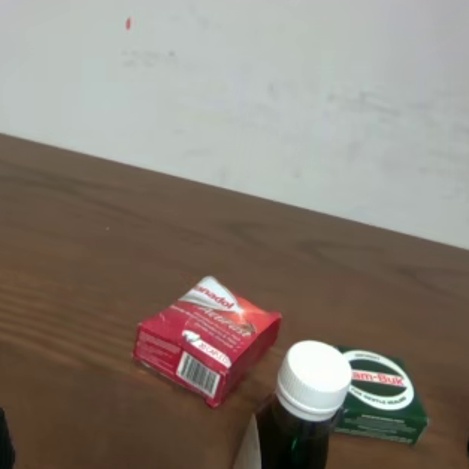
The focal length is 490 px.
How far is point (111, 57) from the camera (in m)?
0.564
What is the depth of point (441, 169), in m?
0.572
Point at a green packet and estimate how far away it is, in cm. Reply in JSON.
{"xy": [383, 410], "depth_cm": 31.5}
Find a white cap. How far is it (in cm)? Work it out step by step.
Position in the image: (317, 369)
Opposite edges: (296, 415), (330, 347)
Size in pixels = √((330 − 296)² + (415 − 347)²) = 76 px
True size ≈ 3.3 cm
Distance = focal length × true size ÷ size in pixels = 490 × 3.3 ÷ 76 = 21.3 cm
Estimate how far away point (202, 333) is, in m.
0.322
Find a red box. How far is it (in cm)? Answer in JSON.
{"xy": [203, 339], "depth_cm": 31.8}
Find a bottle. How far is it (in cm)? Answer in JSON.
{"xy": [283, 450], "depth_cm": 21.4}
